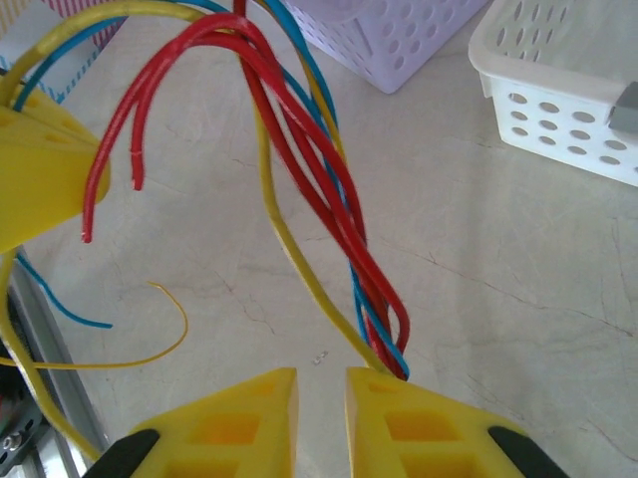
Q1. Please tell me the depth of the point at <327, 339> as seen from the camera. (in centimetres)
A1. 24.5

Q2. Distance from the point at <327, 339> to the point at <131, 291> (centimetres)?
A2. 19.3

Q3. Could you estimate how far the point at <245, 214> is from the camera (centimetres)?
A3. 30.9

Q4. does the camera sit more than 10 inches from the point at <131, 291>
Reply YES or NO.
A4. YES

